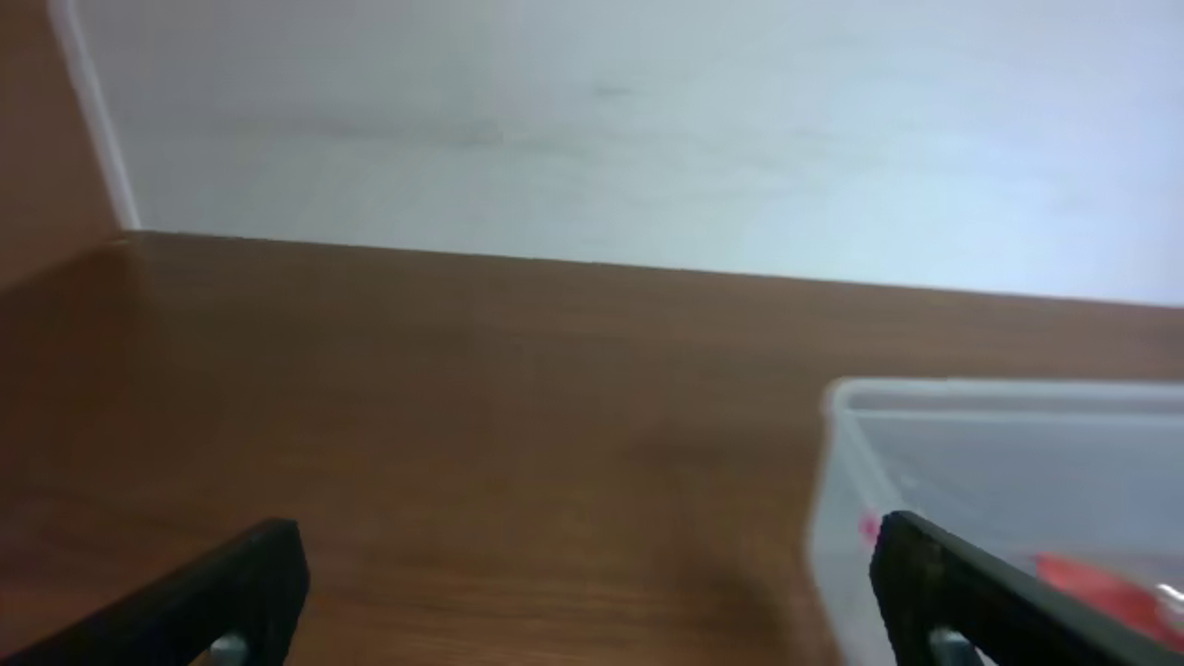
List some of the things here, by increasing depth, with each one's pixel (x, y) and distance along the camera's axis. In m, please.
- red object: [1131, 604]; 0.259 m
- white plastic bin: [1018, 470]; 0.296 m

